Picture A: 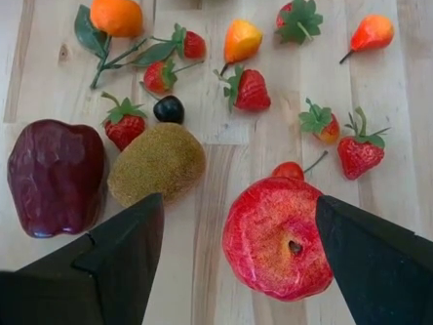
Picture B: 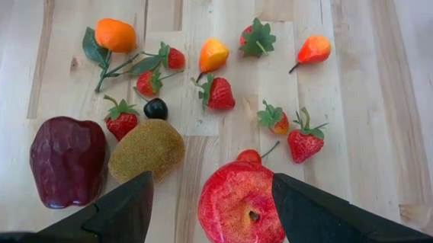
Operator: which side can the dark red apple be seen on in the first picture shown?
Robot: left
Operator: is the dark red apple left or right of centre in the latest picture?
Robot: left
